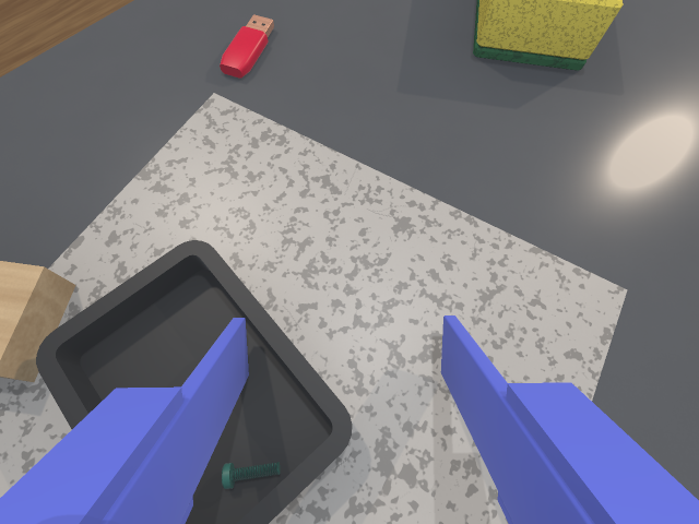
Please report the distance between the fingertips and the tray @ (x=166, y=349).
About 68 millimetres.
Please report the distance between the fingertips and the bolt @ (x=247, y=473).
About 53 millimetres.
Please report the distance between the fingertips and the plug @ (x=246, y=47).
About 164 millimetres.
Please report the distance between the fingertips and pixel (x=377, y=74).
About 148 millimetres.
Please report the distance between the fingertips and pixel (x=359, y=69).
About 151 millimetres.
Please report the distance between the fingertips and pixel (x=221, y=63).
About 159 millimetres.
